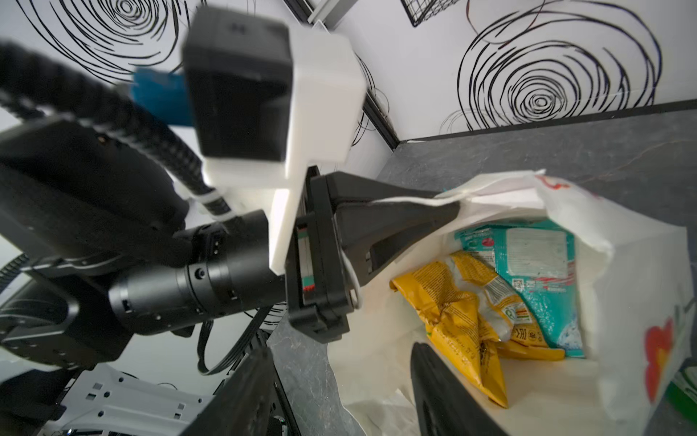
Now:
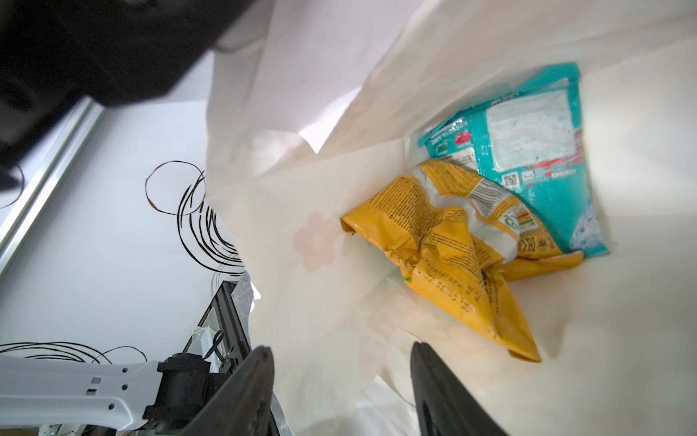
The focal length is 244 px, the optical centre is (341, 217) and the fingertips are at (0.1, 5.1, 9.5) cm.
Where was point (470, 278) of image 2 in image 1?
[470, 343]
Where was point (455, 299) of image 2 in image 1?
[458, 354]
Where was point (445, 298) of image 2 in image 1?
[451, 351]
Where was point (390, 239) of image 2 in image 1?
[421, 302]
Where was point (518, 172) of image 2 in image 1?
[524, 280]
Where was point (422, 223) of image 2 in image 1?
[446, 297]
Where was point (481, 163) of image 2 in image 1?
[499, 265]
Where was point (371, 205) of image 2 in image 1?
[412, 277]
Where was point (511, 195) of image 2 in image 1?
[515, 294]
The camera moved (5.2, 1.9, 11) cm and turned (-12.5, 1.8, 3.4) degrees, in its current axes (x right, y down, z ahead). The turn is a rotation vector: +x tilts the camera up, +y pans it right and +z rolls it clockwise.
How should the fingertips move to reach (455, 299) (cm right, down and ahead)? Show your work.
In image 1: (458, 354)
Lens distortion: small, but non-square pixels can throw off triangulation
Estimated depth ≈ 15.9 cm
Right of the camera ≈ 7.5 cm
Down from the camera ≈ 5.0 cm
Offset = (right, down, depth) - fingertips = (7.5, 5.0, 15.9) - (0.1, 5.1, 9.5) = (7.4, -0.1, 6.4) cm
Between the fingers? no
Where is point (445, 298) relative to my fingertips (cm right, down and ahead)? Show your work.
In image 1: (451, 351)
Lens distortion: small, but non-square pixels can throw off triangulation
Estimated depth ≈ 16.4 cm
Right of the camera ≈ 7.0 cm
Down from the camera ≈ 5.1 cm
Offset = (right, down, depth) - fingertips = (7.0, 5.1, 16.4) - (0.1, 5.1, 9.5) = (6.9, 0.0, 6.9) cm
Between the fingers? no
